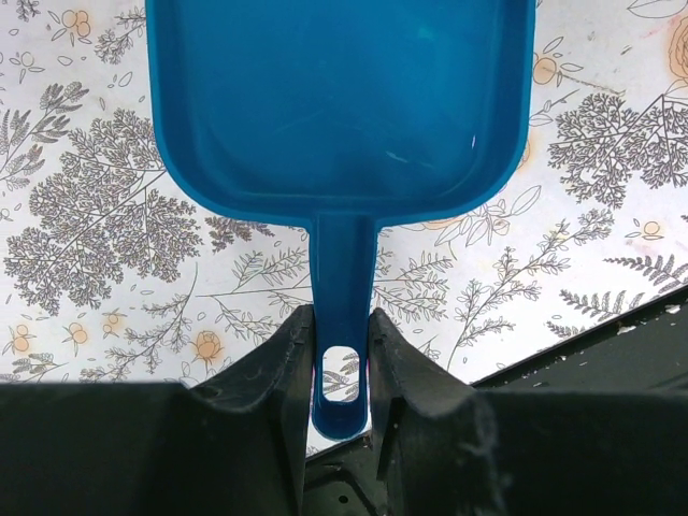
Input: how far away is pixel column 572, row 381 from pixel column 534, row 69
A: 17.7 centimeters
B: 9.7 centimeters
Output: A: 17.7 centimeters
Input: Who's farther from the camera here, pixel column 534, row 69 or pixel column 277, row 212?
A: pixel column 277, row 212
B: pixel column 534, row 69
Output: B: pixel column 534, row 69
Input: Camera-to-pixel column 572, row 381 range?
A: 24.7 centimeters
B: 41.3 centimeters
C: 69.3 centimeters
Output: A: 24.7 centimeters
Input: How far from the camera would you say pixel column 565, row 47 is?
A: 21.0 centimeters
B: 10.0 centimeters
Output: A: 21.0 centimeters
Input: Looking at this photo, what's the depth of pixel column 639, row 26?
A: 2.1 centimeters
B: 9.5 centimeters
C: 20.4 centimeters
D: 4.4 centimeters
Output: C: 20.4 centimeters
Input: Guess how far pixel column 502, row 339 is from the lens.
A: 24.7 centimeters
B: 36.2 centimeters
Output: A: 24.7 centimeters
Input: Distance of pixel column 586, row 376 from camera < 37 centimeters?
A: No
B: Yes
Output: B: Yes
